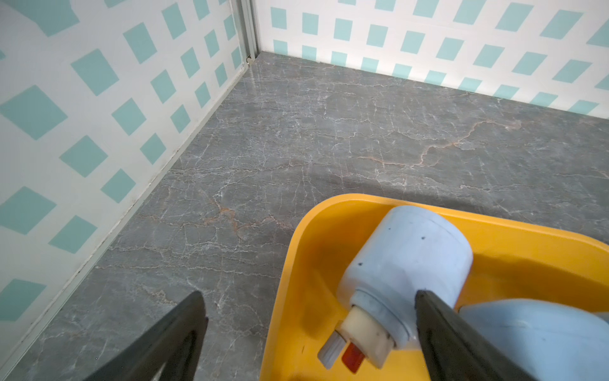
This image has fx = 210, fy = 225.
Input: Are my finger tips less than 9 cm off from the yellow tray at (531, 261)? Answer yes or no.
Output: No
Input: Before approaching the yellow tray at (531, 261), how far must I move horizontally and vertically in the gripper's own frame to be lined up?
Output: Right by 17.9 cm and down by 3.9 cm
